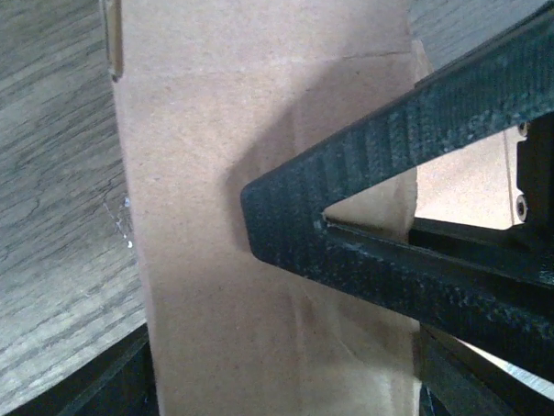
[request] From where this photo was taken, how far away is the spot at column 355, row 295? Roughly is fine.
[reply] 6 cm
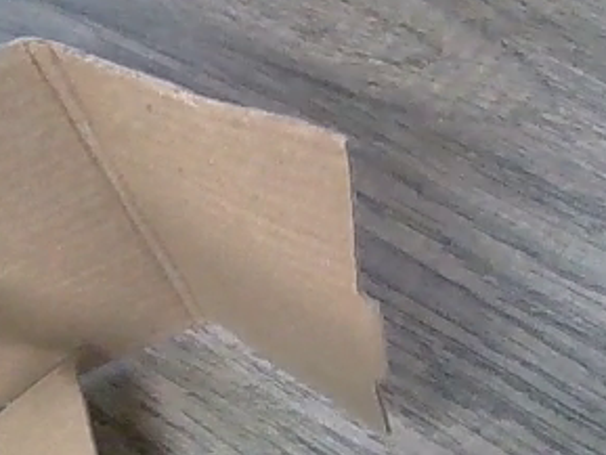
[request] From where this photo was taken, how far away is the spot at column 344, row 405? Roughly is fine.
[reply] 20 cm
